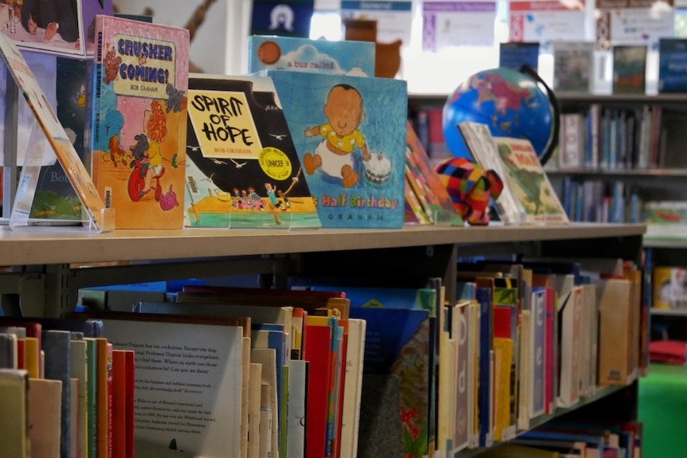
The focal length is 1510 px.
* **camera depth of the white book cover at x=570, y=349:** 3165 mm
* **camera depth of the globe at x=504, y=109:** 3553 mm
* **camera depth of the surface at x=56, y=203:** 2018 mm
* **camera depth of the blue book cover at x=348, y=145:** 2441 mm
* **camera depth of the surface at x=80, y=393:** 1789 mm
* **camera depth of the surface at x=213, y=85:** 2259 mm
